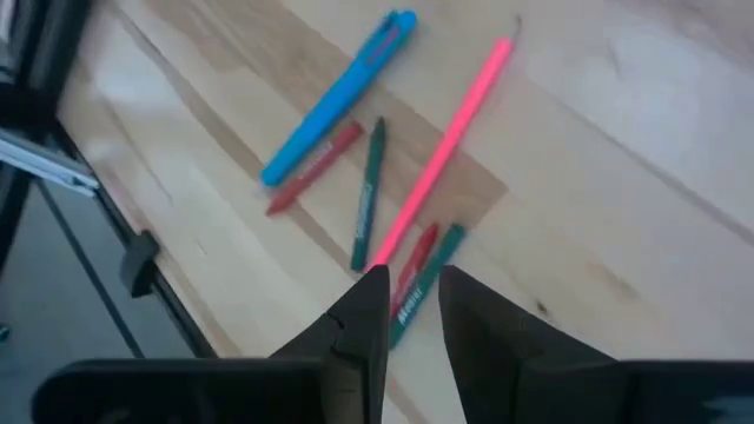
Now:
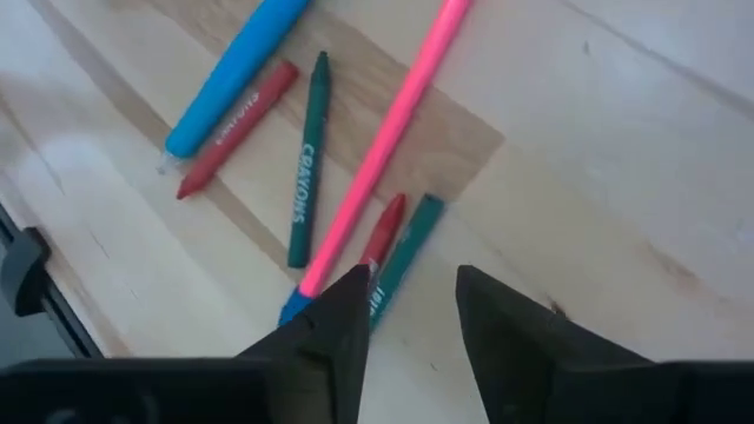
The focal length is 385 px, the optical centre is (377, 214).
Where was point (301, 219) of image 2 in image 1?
[360, 236]
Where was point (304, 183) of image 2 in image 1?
[364, 210]
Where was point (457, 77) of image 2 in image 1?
[477, 143]
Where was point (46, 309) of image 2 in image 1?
[155, 293]
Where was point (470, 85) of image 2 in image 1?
[486, 149]
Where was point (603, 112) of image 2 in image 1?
[577, 175]
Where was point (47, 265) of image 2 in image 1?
[156, 260]
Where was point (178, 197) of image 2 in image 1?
[266, 215]
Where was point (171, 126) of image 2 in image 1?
[264, 164]
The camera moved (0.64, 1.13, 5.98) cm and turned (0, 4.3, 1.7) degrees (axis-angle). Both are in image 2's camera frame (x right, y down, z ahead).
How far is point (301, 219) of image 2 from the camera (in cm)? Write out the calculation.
Match in image 1: (360, 236)
Lens distortion: small
Corrected for the turn = (360, 236) rotated by (0, -4.3, -1.7) degrees = (332, 237)
Shift in x = 332 - 301 = 31 px
Pixels from centre = 332 - 377 = -45 px
Depth = (focal length · move right - pixels from centre · move ahead) / shift = (385 · 0.64 - (-45) · 5.98) / 31 = (246.4 - (-269.1)) / 31 = 515.5 / 31 = 16.6 cm
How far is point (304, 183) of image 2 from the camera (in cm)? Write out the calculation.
Match in image 1: (364, 210)
Lens distortion: small
Corrected for the turn = (364, 210) rotated by (0, -4.3, -1.7) degrees = (335, 211)
Shift in x = 335 - 304 = 31 px
Pixels from centre = 335 - 377 = -42 px
Depth = (focal length · move right - pixels from centre · move ahead) / shift = (385 · 0.64 - (-42) · 5.98) / 31 = (246.4 - (-251.16)) / 31 = 497.56 / 31 = 16.1 cm
